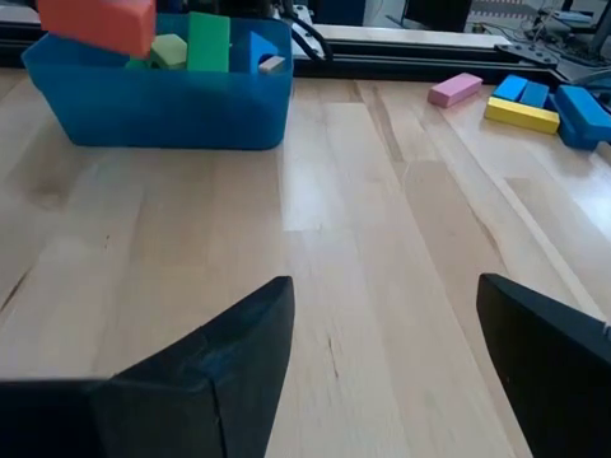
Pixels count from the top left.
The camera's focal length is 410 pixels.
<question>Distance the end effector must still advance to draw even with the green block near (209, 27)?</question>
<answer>Around 24.1cm forward.</answer>
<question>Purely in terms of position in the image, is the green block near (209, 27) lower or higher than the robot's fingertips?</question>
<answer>The green block near (209, 27) is higher in the image.</answer>
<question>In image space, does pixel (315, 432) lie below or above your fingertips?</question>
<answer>Pixel (315, 432) appears below the fingertips in the picture.</answer>
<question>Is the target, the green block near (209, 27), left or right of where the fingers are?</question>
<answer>Left, as far as I can tell.</answer>
